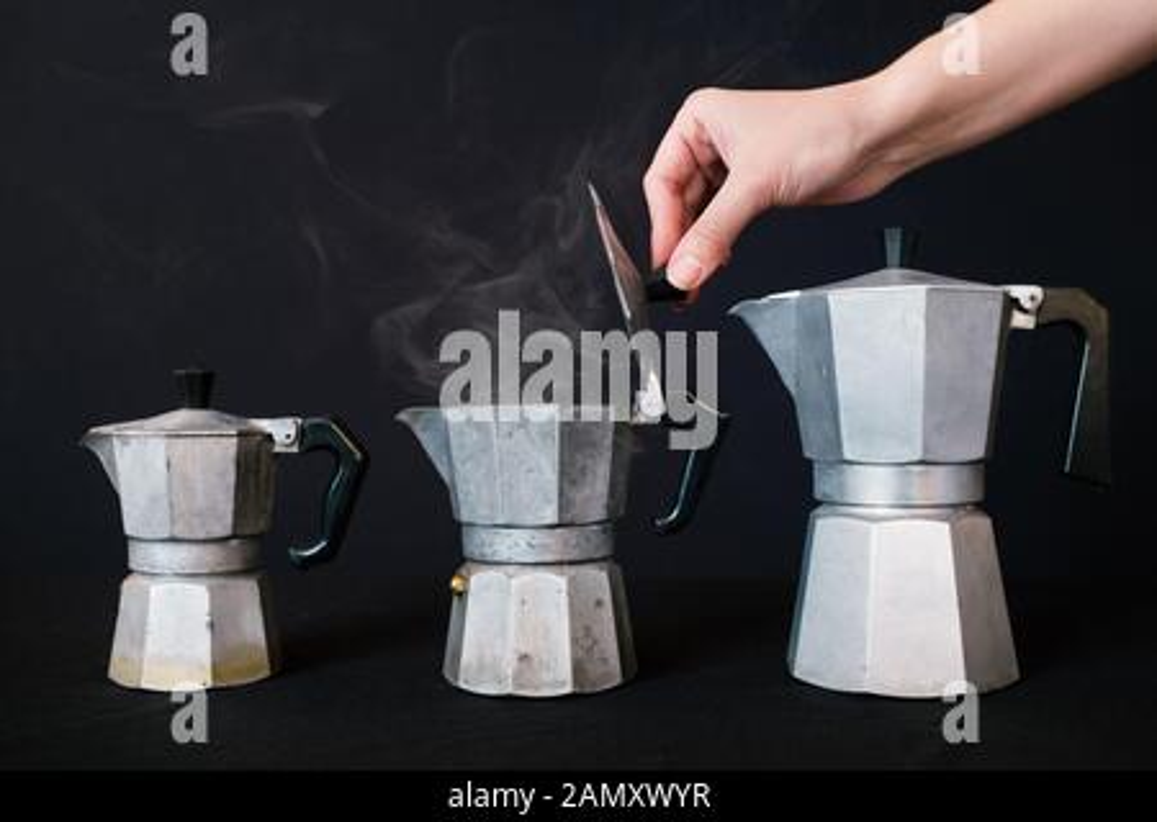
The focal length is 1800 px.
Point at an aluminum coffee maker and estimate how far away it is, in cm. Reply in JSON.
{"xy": [548, 525], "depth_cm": 72.7}
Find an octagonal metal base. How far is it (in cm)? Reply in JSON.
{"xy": [901, 602], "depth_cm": 72.7}
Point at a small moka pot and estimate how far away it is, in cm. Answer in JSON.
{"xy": [209, 535], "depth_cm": 75.2}
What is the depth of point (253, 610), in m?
0.763
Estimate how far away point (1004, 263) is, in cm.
112.2
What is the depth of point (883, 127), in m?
0.828
